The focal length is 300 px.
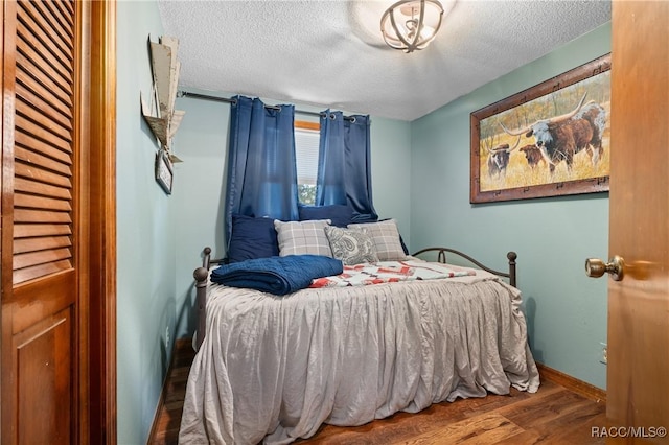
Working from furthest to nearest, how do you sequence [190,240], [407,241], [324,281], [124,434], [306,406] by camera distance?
1. [407,241]
2. [190,240]
3. [324,281]
4. [306,406]
5. [124,434]

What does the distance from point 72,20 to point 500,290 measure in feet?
7.35

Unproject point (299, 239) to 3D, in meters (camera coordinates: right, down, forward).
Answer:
(-0.29, 0.14, 2.45)

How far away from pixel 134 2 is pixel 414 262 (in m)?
2.32

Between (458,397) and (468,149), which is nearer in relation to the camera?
(458,397)

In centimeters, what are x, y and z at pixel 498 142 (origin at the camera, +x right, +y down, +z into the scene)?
(134, -65, 241)

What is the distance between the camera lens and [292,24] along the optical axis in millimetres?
1792

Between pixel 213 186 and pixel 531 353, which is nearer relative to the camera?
pixel 531 353

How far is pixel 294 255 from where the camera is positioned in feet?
7.39

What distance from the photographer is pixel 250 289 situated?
1.57 m

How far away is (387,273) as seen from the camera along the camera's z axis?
2.02 m

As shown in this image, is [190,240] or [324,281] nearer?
[324,281]

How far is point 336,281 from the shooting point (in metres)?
1.72

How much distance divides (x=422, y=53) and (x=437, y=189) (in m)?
1.38

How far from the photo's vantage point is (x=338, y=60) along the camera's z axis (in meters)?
2.18

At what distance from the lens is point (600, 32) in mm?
1783

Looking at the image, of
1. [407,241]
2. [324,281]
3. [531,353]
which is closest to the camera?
[324,281]

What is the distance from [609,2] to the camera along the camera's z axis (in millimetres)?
1584

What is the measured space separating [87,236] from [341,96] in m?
2.50

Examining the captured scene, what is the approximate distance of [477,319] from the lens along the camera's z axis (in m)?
1.80

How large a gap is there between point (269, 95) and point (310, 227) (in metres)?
1.33

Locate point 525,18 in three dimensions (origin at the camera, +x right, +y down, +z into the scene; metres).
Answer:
(1.12, -1.20, 1.73)

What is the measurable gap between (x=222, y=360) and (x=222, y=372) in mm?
49
